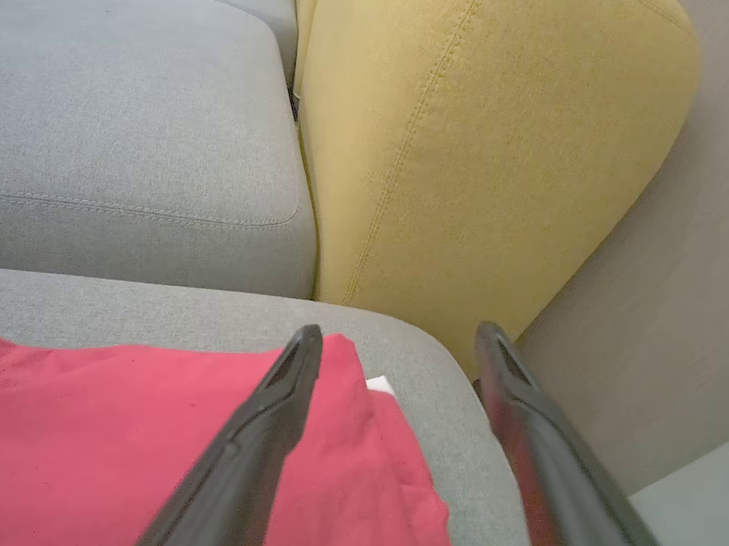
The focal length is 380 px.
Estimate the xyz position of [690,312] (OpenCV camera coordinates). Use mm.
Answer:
(318, 38, 343)

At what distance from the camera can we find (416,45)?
0.32 metres

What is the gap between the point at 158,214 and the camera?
0.41 m

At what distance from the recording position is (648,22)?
31.4 centimetres

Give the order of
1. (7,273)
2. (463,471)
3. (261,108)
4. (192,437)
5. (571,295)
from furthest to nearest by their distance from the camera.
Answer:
(261,108)
(571,295)
(7,273)
(463,471)
(192,437)

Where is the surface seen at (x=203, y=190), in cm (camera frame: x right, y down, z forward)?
(-18.1, -9.3, 45.5)

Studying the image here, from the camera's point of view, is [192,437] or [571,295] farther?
[571,295]

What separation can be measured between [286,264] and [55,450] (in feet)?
1.13

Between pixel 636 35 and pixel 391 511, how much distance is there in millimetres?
406

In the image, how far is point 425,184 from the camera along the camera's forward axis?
0.36 m

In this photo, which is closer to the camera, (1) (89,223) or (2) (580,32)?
(2) (580,32)

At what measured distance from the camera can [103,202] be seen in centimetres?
40.1

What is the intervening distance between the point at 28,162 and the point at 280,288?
275mm

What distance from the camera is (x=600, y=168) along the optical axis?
36.5cm

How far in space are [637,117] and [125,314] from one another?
461 millimetres

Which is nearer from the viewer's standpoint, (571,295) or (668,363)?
(668,363)

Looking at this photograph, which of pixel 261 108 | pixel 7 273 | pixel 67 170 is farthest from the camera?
pixel 261 108

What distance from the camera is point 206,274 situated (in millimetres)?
437

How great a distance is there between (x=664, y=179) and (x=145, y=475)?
1.639 feet

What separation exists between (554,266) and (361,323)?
251mm

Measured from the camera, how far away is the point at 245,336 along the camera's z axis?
30.2 centimetres

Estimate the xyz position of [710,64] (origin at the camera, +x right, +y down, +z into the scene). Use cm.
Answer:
(33.9, -20.6, 35.3)

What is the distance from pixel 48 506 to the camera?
0.442 feet
